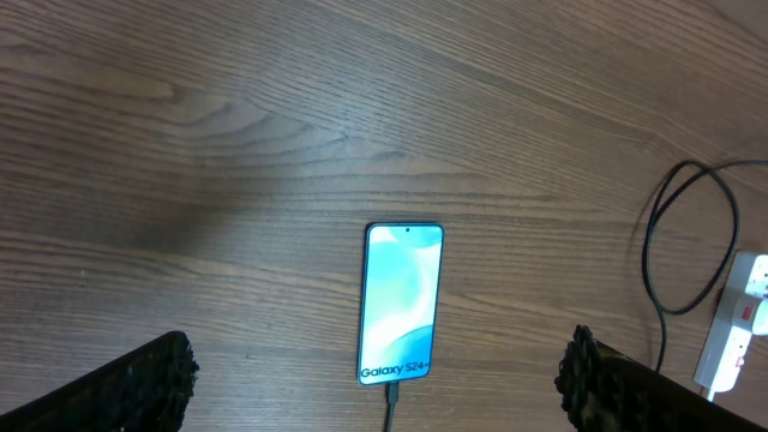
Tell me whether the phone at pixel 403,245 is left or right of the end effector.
right
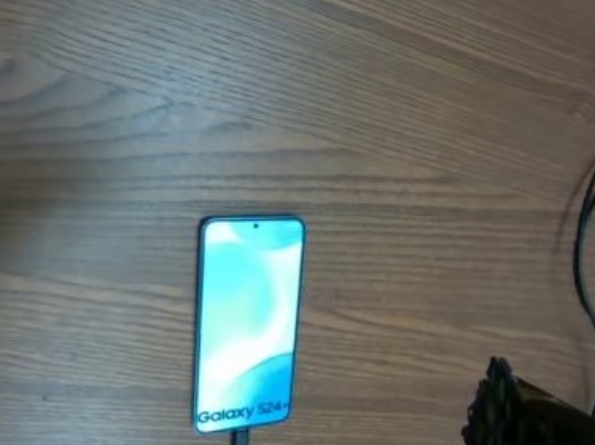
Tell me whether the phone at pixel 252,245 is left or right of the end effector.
right
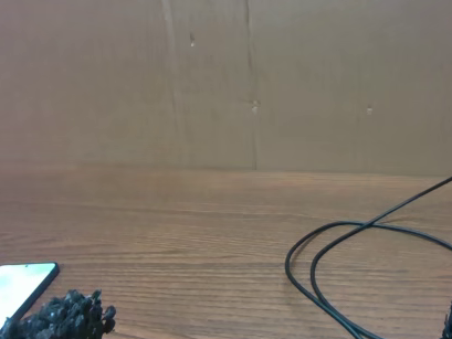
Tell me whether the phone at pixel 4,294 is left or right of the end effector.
left
